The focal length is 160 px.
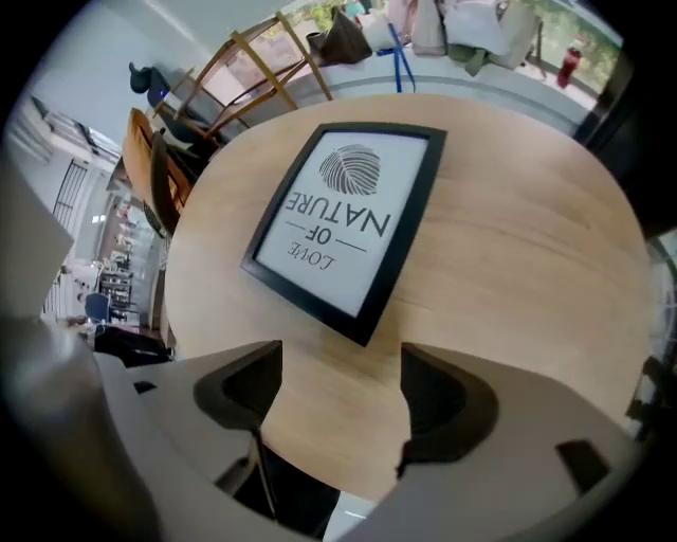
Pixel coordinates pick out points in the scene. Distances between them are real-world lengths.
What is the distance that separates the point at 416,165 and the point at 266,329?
8.63 inches

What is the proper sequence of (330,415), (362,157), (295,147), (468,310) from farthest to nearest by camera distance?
1. (295,147)
2. (362,157)
3. (330,415)
4. (468,310)

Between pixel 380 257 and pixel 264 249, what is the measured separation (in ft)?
0.402

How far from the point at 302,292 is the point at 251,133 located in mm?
390

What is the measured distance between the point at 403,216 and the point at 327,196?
7.5cm

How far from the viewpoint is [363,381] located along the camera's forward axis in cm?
11.5

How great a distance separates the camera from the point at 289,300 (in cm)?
14.4

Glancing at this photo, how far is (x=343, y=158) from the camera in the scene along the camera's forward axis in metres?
0.152

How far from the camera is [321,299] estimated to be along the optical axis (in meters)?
0.134

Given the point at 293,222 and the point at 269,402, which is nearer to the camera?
the point at 269,402

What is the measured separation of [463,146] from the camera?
11.6cm

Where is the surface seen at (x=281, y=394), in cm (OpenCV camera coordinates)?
(-6.1, 13.5, 13.8)

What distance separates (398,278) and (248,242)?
18.1 cm

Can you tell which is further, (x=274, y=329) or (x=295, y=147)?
(x=295, y=147)

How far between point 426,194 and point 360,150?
8.5 centimetres

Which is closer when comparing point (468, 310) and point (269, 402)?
point (269, 402)

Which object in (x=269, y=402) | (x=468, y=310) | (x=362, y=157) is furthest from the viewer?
(x=362, y=157)

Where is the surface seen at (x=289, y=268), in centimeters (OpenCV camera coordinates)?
(-4.8, 0.1, 15.1)

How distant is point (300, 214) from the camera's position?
0.516 ft

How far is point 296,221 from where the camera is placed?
0.157 meters

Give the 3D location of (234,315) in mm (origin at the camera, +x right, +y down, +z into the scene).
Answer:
(-131, 62, 176)

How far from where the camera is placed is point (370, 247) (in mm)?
127

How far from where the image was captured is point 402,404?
10.1 cm
